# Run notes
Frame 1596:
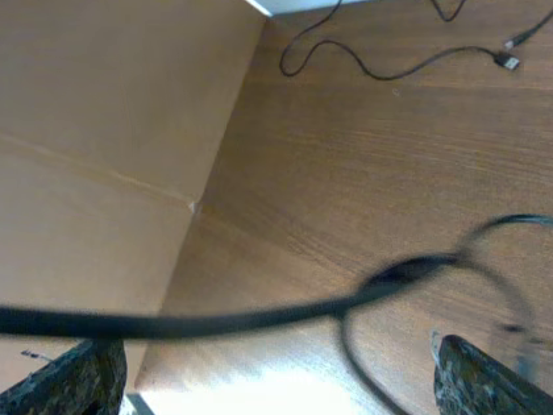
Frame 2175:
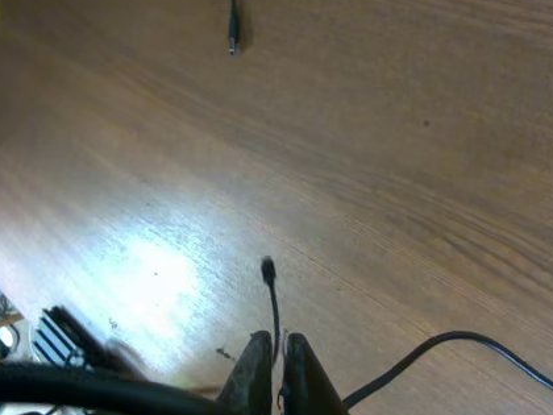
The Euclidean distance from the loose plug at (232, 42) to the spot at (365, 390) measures 35.6 centimeters.
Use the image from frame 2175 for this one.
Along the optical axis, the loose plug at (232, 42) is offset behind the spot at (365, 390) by 6.5 centimeters.
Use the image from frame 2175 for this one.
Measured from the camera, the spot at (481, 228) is 32.3 centimeters away.
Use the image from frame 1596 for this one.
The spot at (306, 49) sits 76.4 centimeters from the camera.
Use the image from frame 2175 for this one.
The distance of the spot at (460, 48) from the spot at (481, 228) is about 14.2 centimeters.
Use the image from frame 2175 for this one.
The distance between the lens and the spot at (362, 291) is 37.2 centimeters.
